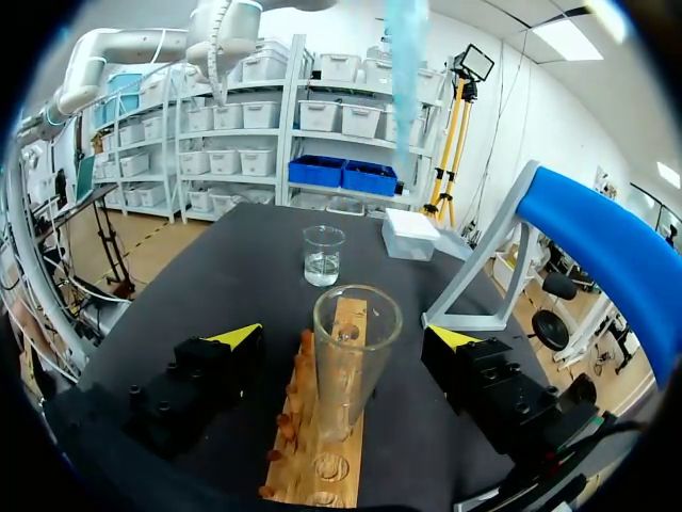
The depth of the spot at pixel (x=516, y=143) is 6.0 feet.
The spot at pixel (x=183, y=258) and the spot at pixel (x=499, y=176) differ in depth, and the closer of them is the spot at pixel (x=183, y=258).
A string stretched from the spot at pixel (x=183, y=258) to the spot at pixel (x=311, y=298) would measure 0.9 feet.
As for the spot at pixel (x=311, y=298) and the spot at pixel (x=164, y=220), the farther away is the spot at pixel (x=164, y=220).
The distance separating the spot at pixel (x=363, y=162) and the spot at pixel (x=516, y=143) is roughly 6.1 feet.
